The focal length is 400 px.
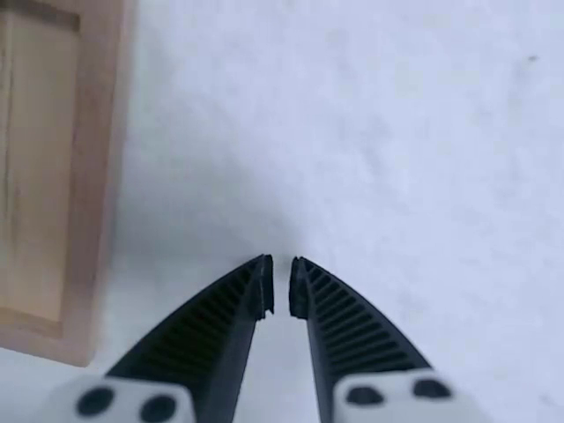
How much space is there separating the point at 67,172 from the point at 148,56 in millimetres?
42

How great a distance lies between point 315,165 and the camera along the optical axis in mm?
116

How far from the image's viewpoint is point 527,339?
0.14 meters

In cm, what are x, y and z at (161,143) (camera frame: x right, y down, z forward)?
(-3.8, -2.0, 11.8)

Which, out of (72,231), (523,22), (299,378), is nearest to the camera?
(523,22)

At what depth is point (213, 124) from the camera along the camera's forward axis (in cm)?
11.5

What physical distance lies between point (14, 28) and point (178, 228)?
6.9 cm

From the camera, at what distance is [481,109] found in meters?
0.11

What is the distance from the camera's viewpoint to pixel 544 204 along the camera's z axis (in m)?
0.12

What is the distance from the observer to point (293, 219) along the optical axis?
12.3 centimetres

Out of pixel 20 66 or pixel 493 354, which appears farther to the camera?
pixel 493 354

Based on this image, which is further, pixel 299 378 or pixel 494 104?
pixel 299 378

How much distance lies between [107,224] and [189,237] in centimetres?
2.5

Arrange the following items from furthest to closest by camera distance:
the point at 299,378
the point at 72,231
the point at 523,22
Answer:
1. the point at 299,378
2. the point at 72,231
3. the point at 523,22

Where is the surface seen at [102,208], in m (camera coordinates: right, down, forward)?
(-0.056, -0.001, 0.120)

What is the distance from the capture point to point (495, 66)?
0.11 meters

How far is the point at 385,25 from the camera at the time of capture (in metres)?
0.10

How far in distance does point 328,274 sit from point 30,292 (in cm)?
10.1

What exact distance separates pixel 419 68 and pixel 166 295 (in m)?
0.11

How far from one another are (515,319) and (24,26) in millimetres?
172

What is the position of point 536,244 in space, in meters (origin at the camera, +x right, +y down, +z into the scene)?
(0.077, 0.010, 0.126)

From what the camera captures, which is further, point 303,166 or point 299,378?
point 299,378

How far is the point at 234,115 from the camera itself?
0.11 meters
